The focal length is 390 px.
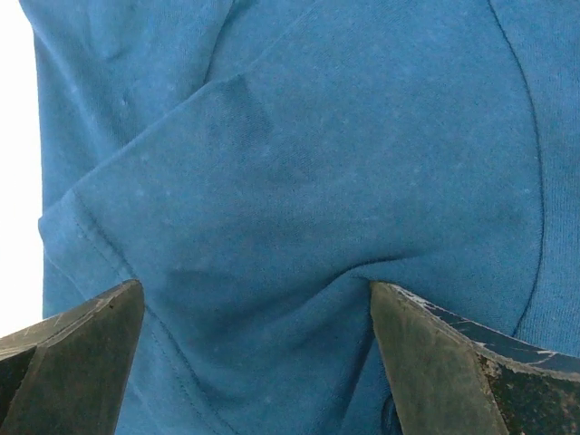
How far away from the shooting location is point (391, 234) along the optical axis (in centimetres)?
13.8

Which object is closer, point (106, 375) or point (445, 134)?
point (106, 375)

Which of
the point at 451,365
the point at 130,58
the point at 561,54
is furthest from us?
the point at 130,58

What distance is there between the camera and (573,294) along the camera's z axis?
133 mm

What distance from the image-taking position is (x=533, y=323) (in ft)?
0.441

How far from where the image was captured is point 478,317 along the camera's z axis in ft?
0.451

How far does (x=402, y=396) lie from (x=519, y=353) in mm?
46

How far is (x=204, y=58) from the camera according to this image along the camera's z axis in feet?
0.471

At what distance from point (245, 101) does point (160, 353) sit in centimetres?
10.2

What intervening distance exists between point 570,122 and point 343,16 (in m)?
0.081

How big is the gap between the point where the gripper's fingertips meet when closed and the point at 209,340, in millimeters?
27

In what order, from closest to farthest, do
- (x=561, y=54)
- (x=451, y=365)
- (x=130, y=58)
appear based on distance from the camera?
(x=451, y=365)
(x=561, y=54)
(x=130, y=58)

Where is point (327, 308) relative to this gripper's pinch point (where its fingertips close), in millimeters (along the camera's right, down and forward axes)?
(26, 5, -3)

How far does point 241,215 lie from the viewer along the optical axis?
0.142 metres

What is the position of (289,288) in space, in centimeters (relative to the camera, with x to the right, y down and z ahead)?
(-0.1, 2.6, 14.5)

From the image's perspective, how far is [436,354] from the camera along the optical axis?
0.095 m

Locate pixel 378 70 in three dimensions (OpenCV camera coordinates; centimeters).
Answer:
(3.0, -5.0, 13.7)

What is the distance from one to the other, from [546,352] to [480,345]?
1.2 centimetres

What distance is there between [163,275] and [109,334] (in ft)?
0.137

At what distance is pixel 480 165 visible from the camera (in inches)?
5.36

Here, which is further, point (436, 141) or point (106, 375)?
point (436, 141)

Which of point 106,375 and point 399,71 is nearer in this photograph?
point 106,375

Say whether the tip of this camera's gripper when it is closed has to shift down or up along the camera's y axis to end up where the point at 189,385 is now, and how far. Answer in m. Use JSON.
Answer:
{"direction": "down", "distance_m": 0.038}

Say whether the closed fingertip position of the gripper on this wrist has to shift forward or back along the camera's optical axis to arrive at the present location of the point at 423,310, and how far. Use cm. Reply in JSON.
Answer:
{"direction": "back", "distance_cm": 3.7}

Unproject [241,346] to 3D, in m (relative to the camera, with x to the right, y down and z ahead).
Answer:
(-0.019, 0.049, 0.149)

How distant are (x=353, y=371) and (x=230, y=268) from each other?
59 millimetres

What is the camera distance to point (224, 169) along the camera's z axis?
141mm
